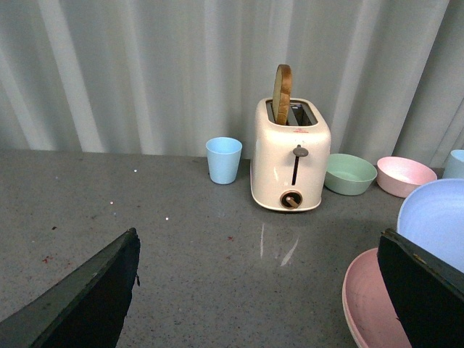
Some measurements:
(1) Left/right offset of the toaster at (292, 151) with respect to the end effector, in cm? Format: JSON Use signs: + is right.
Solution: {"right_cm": 9.4}
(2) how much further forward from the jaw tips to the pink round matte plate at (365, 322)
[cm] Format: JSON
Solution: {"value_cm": 14.7}
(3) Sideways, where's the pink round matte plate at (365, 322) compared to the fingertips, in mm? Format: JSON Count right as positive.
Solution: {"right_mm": 161}
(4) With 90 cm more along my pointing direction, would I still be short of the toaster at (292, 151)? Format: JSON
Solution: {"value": false}
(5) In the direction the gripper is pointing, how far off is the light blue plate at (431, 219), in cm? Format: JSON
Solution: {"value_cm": 19.7}
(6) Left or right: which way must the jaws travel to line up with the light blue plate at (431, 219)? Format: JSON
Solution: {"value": "right"}
